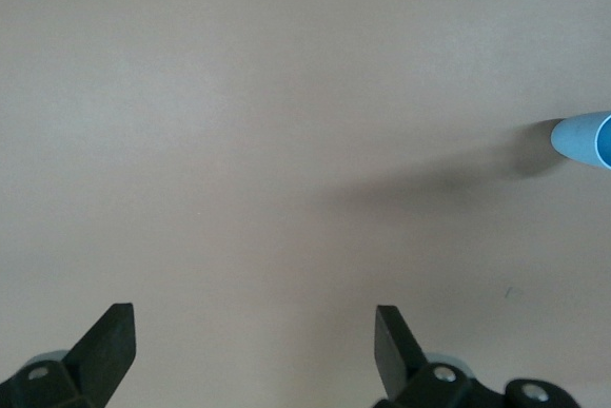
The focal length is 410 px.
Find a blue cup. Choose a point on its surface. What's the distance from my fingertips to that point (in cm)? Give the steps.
Where the fingertips would meet: pixel (254, 329), depth ≈ 16.4 cm
Blue cup: pixel (585, 136), depth ≈ 52.9 cm
Ahead = object depth - fingertip depth = 52.9 - 16.4 = 36.5 cm
Right of the fingertips ≈ 40.9 cm
Down from the fingertips ≈ -11.3 cm
Straight-line distance = √(ahead² + right² + down²) = √(36.5² + 40.9² + (-11.3)²) = 56.0 cm
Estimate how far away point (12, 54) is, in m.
0.588
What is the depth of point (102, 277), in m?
0.637
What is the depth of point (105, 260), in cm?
63.3
